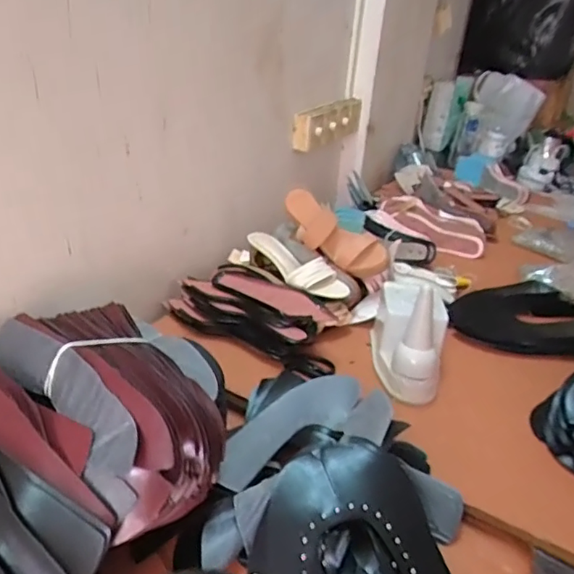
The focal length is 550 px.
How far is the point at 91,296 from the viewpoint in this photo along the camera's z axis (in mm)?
845

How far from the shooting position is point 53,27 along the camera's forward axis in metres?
0.672

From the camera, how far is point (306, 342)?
88.9 cm

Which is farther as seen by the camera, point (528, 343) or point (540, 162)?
point (540, 162)

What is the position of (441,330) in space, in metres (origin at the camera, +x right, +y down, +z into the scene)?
(0.244, 0.069, 0.875)

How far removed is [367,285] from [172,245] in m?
0.379

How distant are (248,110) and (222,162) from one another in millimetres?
139

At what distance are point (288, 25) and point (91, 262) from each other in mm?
699

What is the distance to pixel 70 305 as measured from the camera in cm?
80.6

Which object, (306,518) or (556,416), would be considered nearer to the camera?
(306,518)

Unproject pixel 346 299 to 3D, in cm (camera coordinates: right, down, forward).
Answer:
(11.0, 2.3, 101.7)

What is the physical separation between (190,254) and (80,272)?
0.281 m

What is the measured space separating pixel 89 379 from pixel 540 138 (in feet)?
7.280

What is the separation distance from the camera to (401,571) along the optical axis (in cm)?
60.4

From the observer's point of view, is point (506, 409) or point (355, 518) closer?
point (355, 518)

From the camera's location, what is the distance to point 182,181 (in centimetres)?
100.5

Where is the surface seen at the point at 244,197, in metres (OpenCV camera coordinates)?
(-0.093, -0.197, 1.218)

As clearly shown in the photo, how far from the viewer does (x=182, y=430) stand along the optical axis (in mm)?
565

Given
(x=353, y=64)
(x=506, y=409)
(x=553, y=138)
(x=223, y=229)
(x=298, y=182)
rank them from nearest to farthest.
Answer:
(x=506, y=409) → (x=223, y=229) → (x=298, y=182) → (x=353, y=64) → (x=553, y=138)

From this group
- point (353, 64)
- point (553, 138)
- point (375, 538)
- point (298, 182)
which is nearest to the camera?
point (375, 538)

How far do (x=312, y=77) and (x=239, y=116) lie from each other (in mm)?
312

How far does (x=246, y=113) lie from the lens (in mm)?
1152

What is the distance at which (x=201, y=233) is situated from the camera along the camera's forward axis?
3.571ft
